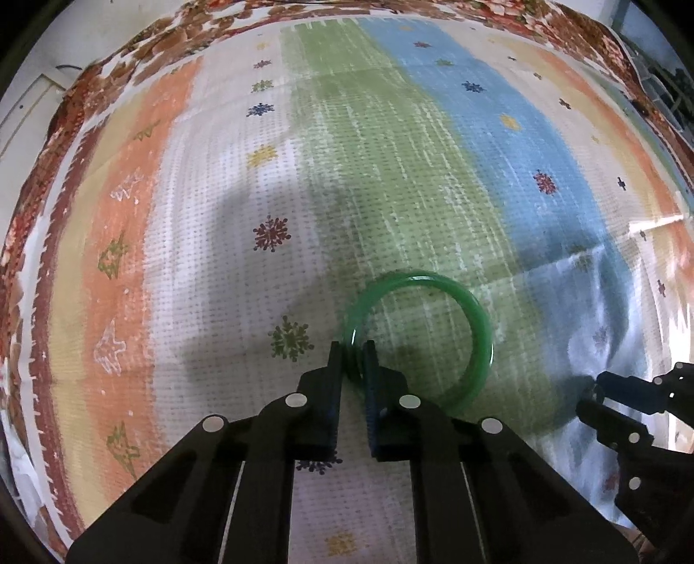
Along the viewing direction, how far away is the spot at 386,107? Around 0.167 meters.
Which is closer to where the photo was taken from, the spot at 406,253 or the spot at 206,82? The spot at 406,253, I think.
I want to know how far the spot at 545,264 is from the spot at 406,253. 0.089 meters or so.
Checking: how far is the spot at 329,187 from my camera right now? Depth: 0.147 meters.
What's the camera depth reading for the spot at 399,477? 0.104 meters.
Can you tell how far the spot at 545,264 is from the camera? Estimated at 0.130 meters.
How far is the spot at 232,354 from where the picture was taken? Around 0.122 meters.
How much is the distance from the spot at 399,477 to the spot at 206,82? Roughly 0.387 meters.
